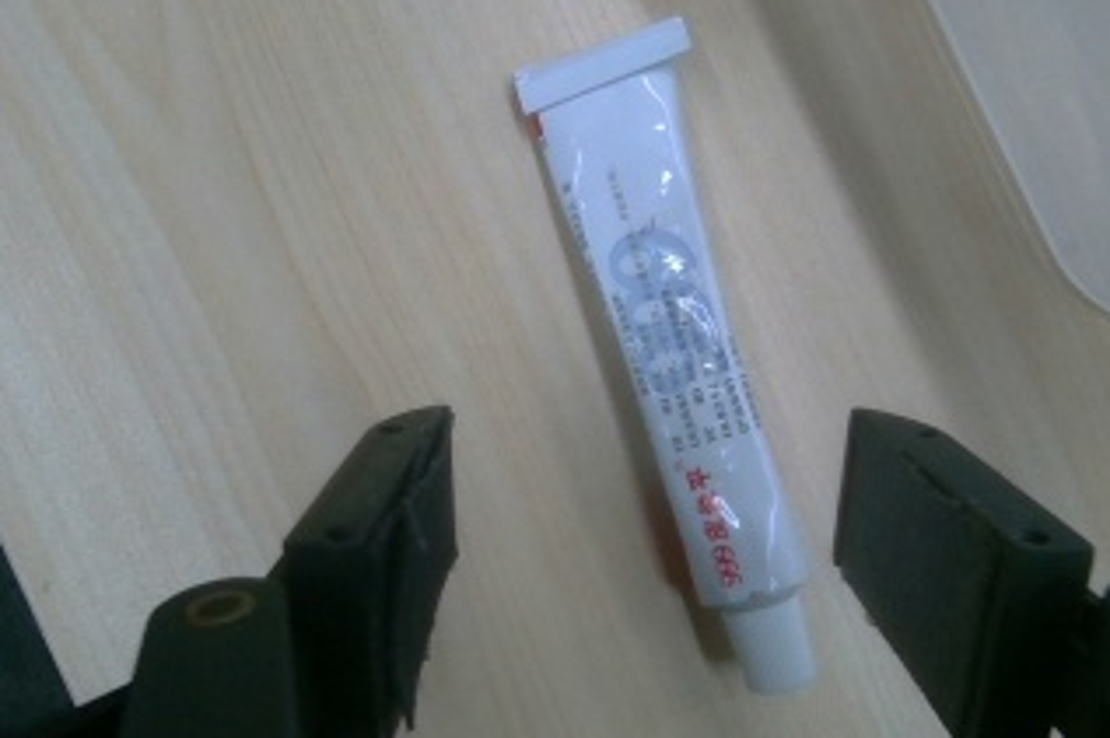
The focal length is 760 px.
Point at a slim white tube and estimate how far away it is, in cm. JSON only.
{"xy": [670, 362], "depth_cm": 14.0}
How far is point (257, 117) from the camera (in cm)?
15.1
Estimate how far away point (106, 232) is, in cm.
14.9
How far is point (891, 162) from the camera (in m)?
0.16
